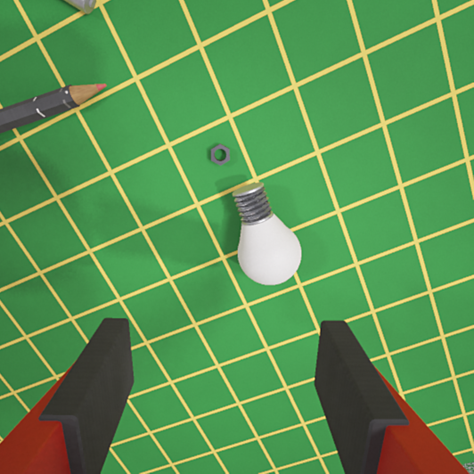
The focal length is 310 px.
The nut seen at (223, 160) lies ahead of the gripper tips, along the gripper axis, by 7.8 cm.
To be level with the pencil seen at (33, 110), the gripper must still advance 7.3 cm.
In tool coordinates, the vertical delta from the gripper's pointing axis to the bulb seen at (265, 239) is 2.1 cm up.
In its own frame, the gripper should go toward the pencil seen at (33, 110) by 9.4 cm left and 8.1 cm up.
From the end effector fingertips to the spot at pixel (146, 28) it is 14.9 cm.
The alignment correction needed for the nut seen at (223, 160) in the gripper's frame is 0.1 cm left and 5.6 cm up.
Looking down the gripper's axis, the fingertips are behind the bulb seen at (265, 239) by 5.5 cm.
